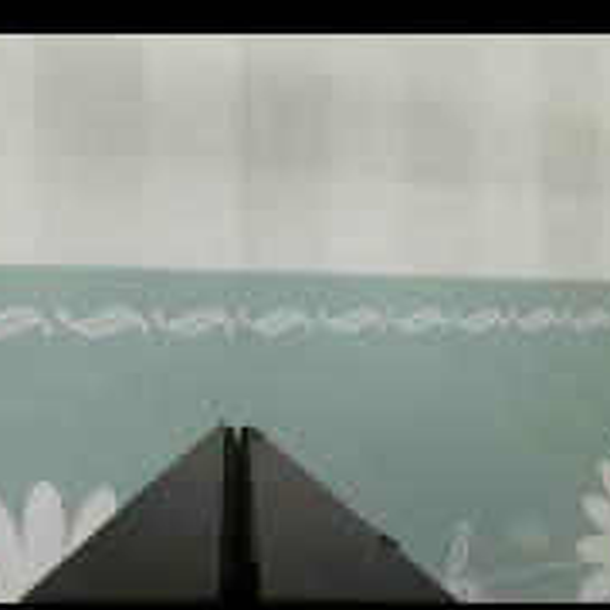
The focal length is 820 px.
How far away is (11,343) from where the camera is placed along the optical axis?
10.45 inches

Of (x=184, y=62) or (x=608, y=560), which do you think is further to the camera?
(x=608, y=560)

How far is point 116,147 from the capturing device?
28.5 cm

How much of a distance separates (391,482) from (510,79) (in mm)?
190

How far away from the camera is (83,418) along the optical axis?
0.909 ft

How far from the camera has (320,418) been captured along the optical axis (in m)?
0.328

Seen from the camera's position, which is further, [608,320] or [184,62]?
[608,320]

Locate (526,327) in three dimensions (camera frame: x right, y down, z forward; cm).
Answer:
(10.3, 1.0, 38.7)

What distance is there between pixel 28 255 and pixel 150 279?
44 millimetres

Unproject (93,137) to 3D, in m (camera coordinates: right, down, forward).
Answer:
(-0.073, -0.058, 0.281)

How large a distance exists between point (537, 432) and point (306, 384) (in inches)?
5.08

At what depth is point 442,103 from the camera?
36.0cm

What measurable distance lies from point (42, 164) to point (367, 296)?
14.1 cm

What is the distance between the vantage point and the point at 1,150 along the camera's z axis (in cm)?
26.5

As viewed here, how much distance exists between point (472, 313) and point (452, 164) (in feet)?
0.218

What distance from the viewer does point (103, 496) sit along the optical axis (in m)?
0.279

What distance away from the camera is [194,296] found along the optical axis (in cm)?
30.0

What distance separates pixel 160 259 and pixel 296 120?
0.080m

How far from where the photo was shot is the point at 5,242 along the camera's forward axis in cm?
26.5

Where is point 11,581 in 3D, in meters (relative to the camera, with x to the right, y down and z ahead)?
(-0.097, 0.092, 0.262)
